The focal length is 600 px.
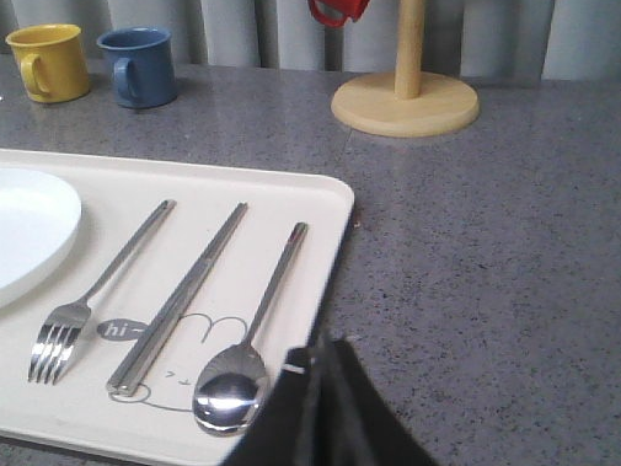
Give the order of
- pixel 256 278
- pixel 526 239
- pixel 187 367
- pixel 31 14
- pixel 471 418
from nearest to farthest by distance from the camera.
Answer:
pixel 471 418, pixel 187 367, pixel 256 278, pixel 526 239, pixel 31 14

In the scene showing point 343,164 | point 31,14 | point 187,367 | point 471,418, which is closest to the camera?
point 471,418

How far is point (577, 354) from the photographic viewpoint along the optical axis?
33.6cm

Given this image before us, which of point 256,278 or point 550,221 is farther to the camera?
point 550,221

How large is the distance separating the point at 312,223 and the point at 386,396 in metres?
0.165

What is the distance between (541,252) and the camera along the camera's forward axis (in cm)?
41.2

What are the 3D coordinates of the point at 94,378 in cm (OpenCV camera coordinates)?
(-11.8, 7.9, 33.4)

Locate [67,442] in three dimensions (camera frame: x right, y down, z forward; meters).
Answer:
(-0.116, 0.100, 0.293)

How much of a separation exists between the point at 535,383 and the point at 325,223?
187 mm

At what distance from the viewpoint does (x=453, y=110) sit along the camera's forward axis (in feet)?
1.905

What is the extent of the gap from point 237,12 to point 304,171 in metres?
0.295

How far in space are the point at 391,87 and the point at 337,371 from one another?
0.565 meters

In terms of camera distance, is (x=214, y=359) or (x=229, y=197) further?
(x=229, y=197)

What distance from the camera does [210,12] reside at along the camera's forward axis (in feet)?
2.348

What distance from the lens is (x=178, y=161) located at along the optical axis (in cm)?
54.0

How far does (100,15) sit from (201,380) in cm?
63.7

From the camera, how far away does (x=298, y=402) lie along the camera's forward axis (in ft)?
0.296

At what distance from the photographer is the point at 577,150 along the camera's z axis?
0.529 metres

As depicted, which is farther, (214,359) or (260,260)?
(260,260)

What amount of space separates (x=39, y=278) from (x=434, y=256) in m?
0.260

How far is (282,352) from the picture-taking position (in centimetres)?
34.5

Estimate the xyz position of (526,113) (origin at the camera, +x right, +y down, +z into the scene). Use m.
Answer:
(0.213, -0.118, 0.598)

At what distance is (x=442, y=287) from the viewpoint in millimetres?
387
